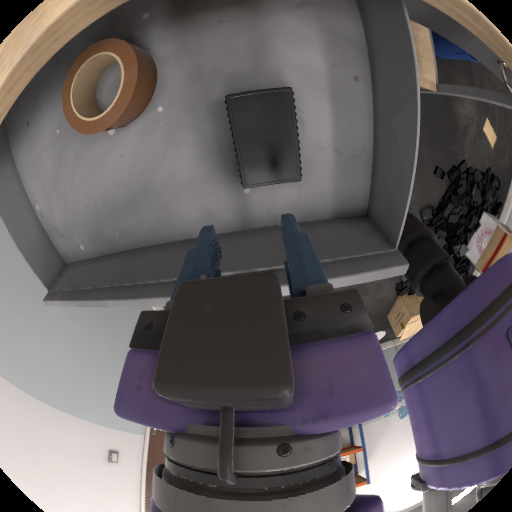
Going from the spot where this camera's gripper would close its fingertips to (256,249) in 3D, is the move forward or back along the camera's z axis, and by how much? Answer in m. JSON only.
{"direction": "forward", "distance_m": 0.090}

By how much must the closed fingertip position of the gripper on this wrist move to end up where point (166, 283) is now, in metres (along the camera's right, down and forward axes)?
(-0.105, 0.051, 0.072)

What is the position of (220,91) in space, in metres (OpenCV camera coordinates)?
(-0.039, -0.183, 0.167)

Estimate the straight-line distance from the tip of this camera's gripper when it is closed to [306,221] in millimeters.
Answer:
148

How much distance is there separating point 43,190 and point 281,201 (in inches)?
17.19

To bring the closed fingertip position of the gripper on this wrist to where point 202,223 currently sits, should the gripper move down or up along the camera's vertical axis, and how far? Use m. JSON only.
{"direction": "up", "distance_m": 0.029}

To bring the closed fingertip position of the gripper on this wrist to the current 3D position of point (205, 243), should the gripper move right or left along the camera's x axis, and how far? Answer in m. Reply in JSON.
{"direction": "left", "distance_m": 0.029}

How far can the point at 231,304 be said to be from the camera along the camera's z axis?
0.049 metres

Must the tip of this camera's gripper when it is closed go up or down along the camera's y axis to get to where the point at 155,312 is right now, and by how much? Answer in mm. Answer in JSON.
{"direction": "down", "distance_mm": 42}

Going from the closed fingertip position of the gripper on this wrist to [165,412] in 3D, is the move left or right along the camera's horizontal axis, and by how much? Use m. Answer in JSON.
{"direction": "left", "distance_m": 0.023}

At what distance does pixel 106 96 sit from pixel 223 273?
283mm

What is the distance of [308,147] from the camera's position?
21.2 cm

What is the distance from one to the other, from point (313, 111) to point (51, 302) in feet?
1.754

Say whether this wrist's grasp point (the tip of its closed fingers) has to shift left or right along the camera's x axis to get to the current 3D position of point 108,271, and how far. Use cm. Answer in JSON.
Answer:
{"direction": "left", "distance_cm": 23.5}

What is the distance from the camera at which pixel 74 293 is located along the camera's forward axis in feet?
0.786

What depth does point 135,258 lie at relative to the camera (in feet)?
0.913

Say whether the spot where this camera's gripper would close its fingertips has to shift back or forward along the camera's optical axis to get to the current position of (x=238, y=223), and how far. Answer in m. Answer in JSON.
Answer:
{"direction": "forward", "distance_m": 0.122}

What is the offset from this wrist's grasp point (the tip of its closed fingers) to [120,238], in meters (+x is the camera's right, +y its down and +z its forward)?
(-0.225, -0.012, 0.129)

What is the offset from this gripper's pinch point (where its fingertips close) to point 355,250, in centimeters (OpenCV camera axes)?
(12.3, 1.1, 6.0)

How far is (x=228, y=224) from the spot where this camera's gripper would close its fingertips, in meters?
0.130
